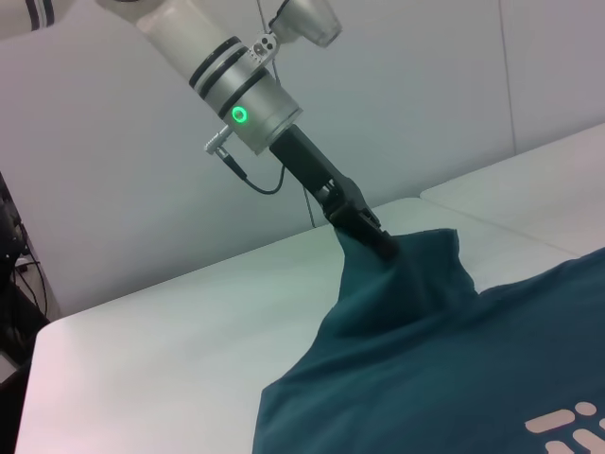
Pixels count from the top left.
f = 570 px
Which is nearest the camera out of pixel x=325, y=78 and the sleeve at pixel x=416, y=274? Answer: sleeve at pixel x=416, y=274
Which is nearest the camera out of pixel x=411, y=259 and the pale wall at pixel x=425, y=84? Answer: pixel x=411, y=259
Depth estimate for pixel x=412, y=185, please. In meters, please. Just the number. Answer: 0.972
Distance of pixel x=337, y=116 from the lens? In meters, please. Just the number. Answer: 0.898
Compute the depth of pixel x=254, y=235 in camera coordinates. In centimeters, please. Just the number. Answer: 90.9
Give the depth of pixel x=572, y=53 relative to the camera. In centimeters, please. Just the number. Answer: 100.2
